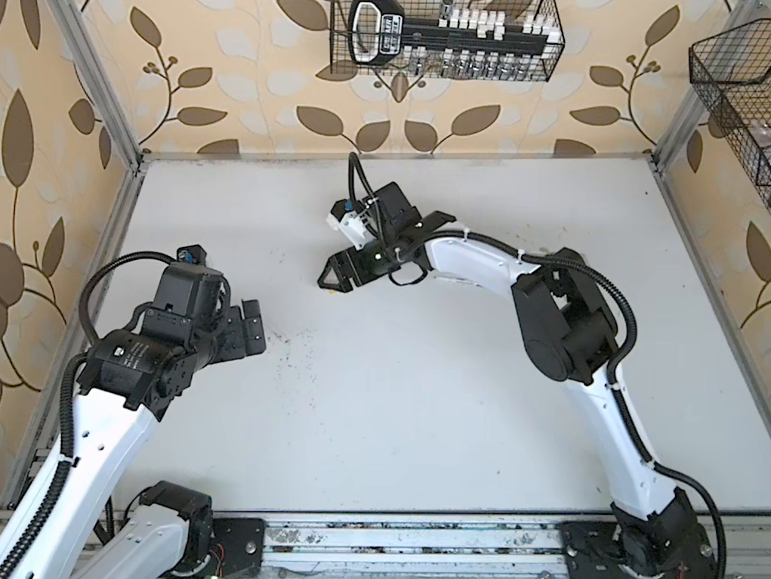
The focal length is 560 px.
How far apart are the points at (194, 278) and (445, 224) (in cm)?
36.7
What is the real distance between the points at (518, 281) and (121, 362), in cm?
41.7
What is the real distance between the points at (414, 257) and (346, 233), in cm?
18.1
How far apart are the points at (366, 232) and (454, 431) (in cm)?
34.5
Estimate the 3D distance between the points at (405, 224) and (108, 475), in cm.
51.9
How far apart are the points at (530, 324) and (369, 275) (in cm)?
35.2
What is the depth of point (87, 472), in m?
0.445
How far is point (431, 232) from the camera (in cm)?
77.7
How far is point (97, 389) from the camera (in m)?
0.488
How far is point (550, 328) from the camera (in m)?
0.605
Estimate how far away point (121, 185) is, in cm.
126.9
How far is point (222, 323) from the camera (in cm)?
68.3
